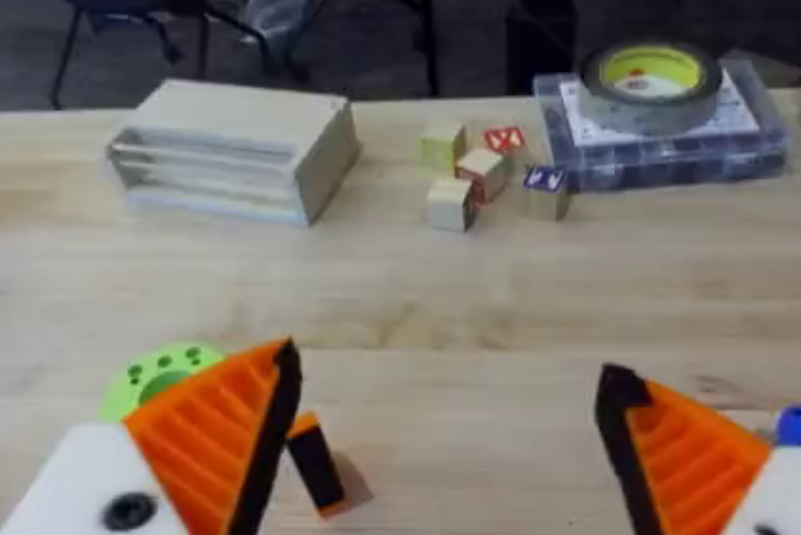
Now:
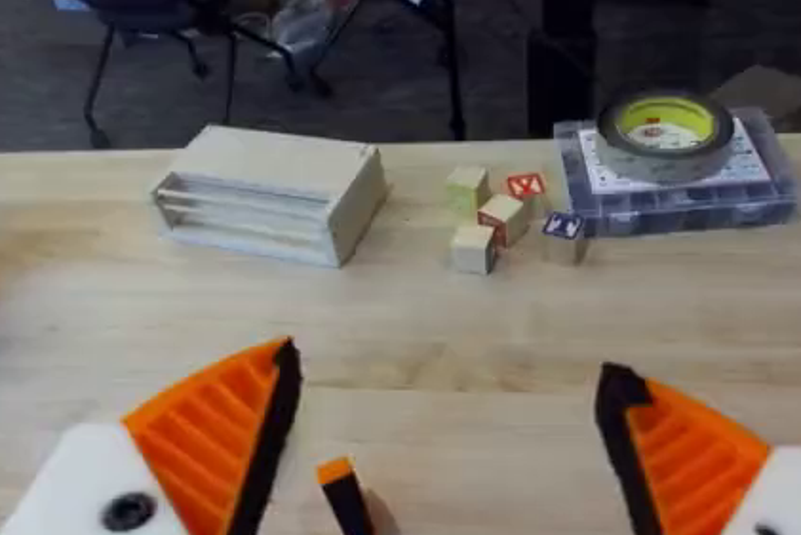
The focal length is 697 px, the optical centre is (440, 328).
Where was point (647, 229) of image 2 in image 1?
[632, 182]
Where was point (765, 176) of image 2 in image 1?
[755, 126]
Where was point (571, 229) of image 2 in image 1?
[553, 181]
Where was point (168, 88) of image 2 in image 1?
[138, 73]
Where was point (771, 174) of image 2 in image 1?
[760, 124]
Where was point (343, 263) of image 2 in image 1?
[312, 221]
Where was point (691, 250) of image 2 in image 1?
[678, 205]
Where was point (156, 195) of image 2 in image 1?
[111, 150]
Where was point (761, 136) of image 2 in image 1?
[750, 88]
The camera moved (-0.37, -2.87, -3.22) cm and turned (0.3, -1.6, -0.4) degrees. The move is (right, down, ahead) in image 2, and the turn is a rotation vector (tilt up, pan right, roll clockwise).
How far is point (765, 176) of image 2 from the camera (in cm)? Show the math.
Match in image 1: (755, 126)
Lens distortion: small
With the camera's turn undone = (755, 126) rotated by (-0.3, 1.6, 0.4) degrees = (780, 130)
Disparity in y = 130 − 176 = -46 px
Pixels from centre = 130 − 328 = -198 px
Depth = (focal length × move down − pixels from centre × move ahead) ÷ disparity = (697 × (-2.87) − (-198) × (-3.22)) ÷ (-46) = (-2000.39 − 637.56) ÷ (-46) = -2637.95 ÷ (-46) = 57.3 cm
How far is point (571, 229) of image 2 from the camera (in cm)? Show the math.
Match in image 1: (553, 181)
Lens distortion: small
With the camera's turn undone = (553, 181) rotated by (-0.3, 1.6, 0.4) degrees = (574, 185)
Disparity in y = 185 − 229 = -44 px
Pixels from centre = 185 − 328 = -143 px
Depth = (focal length × move down − pixels from centre × move ahead) ÷ disparity = (697 × (-2.87) − (-143) × (-3.22)) ÷ (-44) = (-2000.39 − 460.46) ÷ (-44) = -2460.85 ÷ (-44) = 55.9 cm
